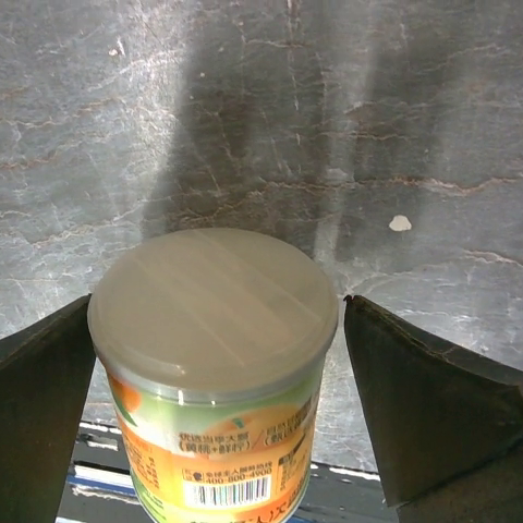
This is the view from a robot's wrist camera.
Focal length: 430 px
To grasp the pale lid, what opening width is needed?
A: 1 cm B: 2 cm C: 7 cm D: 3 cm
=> C
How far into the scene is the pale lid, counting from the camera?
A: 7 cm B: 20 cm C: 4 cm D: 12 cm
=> D
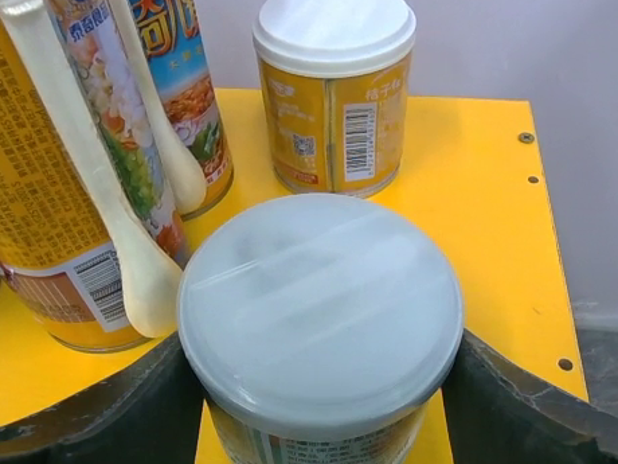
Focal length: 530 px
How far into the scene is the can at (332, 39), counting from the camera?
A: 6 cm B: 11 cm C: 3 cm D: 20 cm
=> D
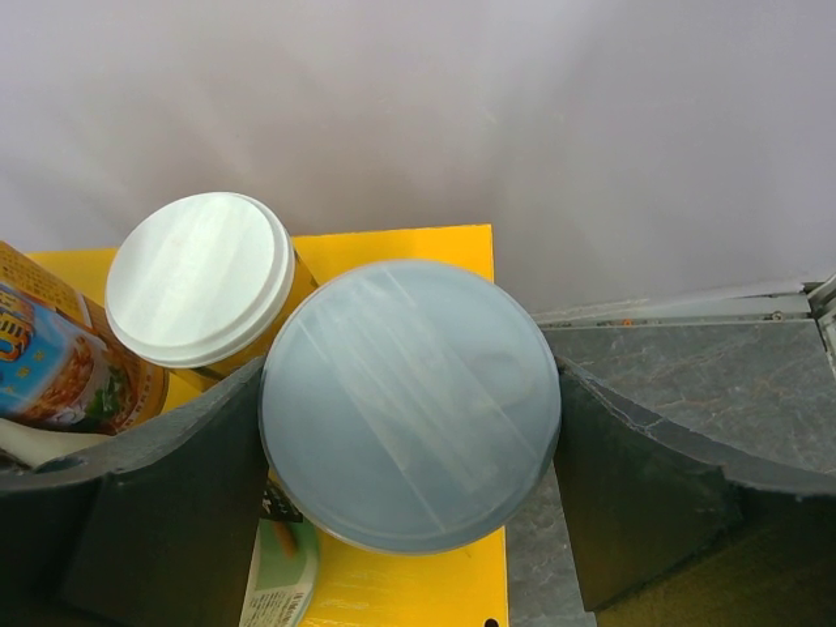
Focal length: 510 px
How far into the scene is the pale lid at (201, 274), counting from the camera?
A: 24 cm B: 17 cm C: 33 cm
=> B
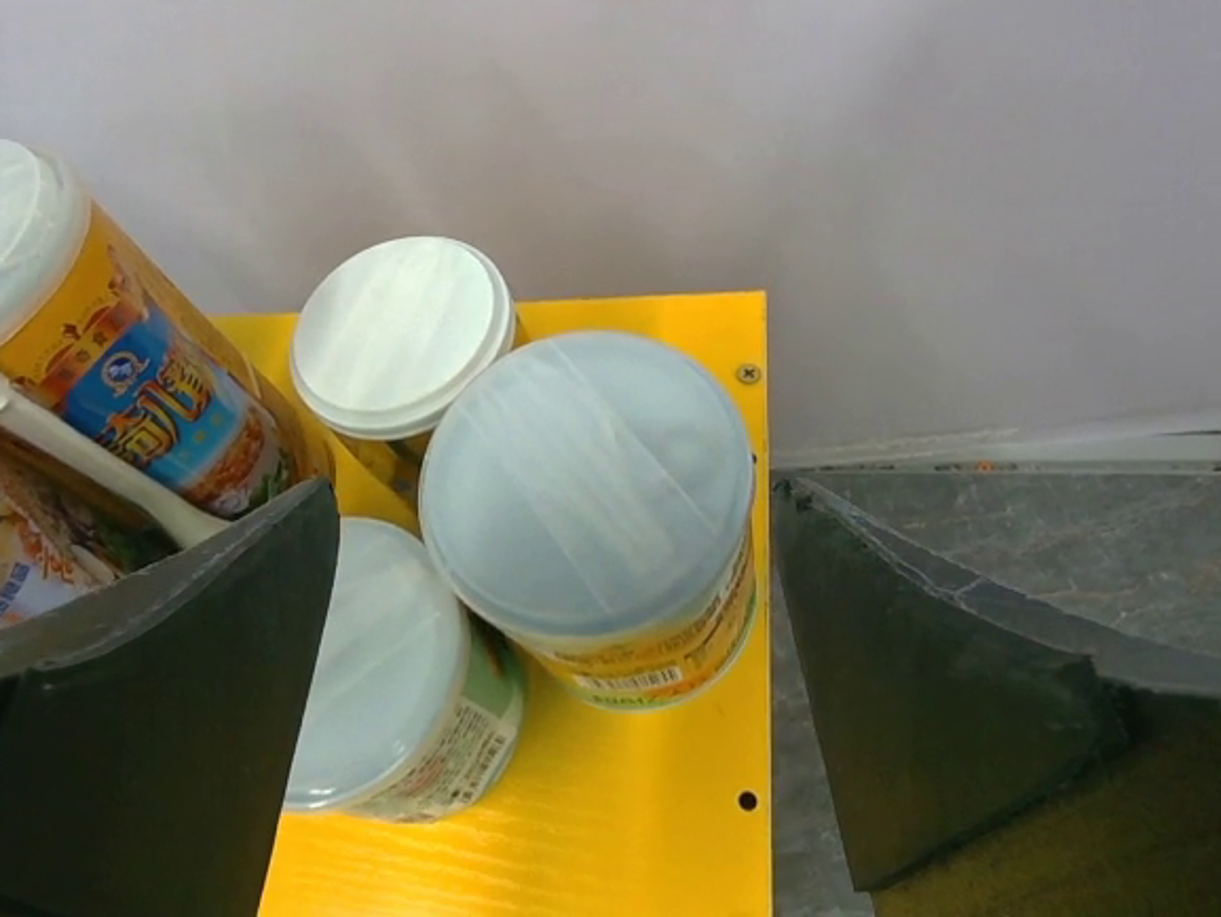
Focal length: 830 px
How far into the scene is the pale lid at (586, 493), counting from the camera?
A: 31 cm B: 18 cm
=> B
